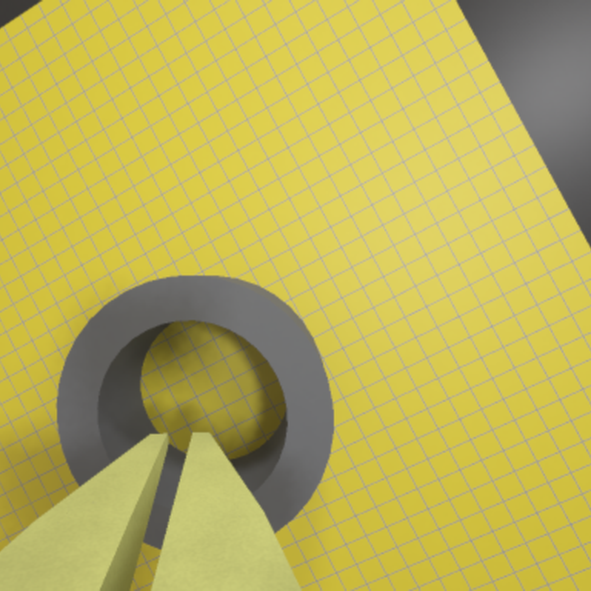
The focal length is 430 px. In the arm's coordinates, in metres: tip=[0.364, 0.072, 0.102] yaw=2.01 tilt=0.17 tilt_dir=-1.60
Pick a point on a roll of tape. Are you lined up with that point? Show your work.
Roll of tape: pixel (122, 417)
Spot straight below the gripper: (216, 387)
Error right in the image ≈ -0.039 m
Error up in the image ≈ -0.007 m
Image right, in the arm's axes = (cos(yaw), sin(yaw)) = (cos(2.01), sin(2.01)) = (-0.425, 0.905)
Image up, in the arm's axes = (-sin(yaw), cos(yaw)) = (-0.905, -0.425)
Move = error right · image right + error up · image up = -0.039 · (-0.425, 0.905) + (-0.007) · (-0.905, -0.425) = (0.023, -0.032) m
Goal = tip + move = (0.364, 0.072) + (0.023, -0.032) = (0.387, 0.040) m
Length of the move = √(0.023² + (-0.032)²) = 0.039 m
Lined up (within 0.02 m)? 0.039 ≥ 0.02, so no
